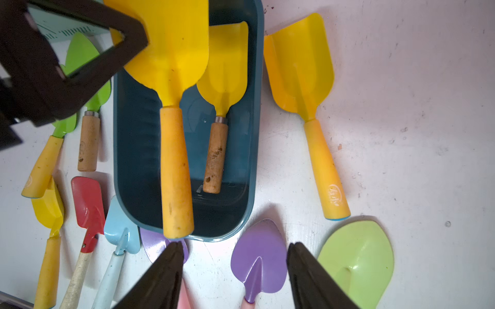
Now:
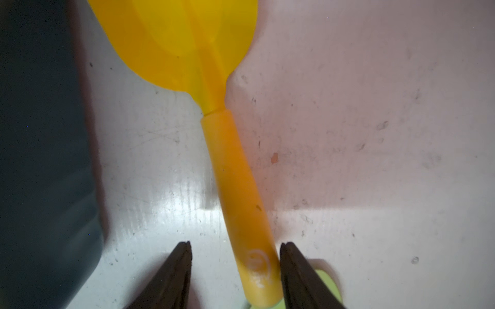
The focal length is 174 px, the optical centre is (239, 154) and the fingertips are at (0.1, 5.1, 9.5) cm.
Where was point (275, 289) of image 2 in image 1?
[345, 206]
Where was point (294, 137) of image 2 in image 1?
[351, 135]
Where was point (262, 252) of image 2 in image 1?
[337, 187]
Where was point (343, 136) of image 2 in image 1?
[380, 135]
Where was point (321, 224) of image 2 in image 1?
[371, 190]
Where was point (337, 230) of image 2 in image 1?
[383, 194]
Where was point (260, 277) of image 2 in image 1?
[336, 200]
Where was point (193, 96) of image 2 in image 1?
[300, 114]
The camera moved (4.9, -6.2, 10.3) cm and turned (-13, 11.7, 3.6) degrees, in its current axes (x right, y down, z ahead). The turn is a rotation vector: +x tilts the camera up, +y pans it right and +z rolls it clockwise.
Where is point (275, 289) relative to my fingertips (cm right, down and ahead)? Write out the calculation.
In image 1: (345, 206)
Lens distortion: small
With the camera's turn undone = (345, 206) rotated by (13, -11.7, -3.6) degrees = (300, 157)
Shift in y = 157 - 289 = -132 px
Pixels from centre = 157 - 154 = 3 px
Depth = (focal length * move down - pixels from centre * move ahead) / shift = (174 * (-6.2) - 3 * 10.3) / (-132) = (-1078.8 - 30.9) / (-132) = -1109.7 / (-132) = 8.4 cm
Right of the camera: about 1.7 cm
Down from the camera: about 6.1 cm
From the fingertips = (right, down, depth) - fingertips = (1.7, 6.1, 8.4) - (0.1, 5.1, 9.5) = (1.6, 1.0, -1.1) cm
Between the fingers? yes
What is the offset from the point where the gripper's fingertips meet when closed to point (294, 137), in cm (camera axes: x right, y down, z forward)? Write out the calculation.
In image 1: (351, 135)
Lens distortion: small
With the camera's turn undone = (351, 135) rotated by (13, -11.7, -3.6) degrees = (308, 92)
Shift in y = 92 - 137 = -45 px
Pixels from centre = 92 - 154 = -62 px
Depth = (focal length * move down - pixels from centre * move ahead) / shift = (174 * (-6.2) - (-62) * 10.3) / (-45) = (-1078.8 - (-638.6)) / (-45) = -440.2 / (-45) = 9.8 cm
Right of the camera = (x - centre x) * depth / focal length = (294 - 239) * 9.8 / 174 = 3.1 cm
Down from the camera = (y - centre y) * depth / focal length = (137 - 154) * 9.8 / 174 = -1.0 cm
From the fingertips = (right, down, depth) - fingertips = (3.1, -1.0, 9.8) - (0.1, 5.1, 9.5) = (3.0, -6.1, 0.3) cm
Between the fingers? no
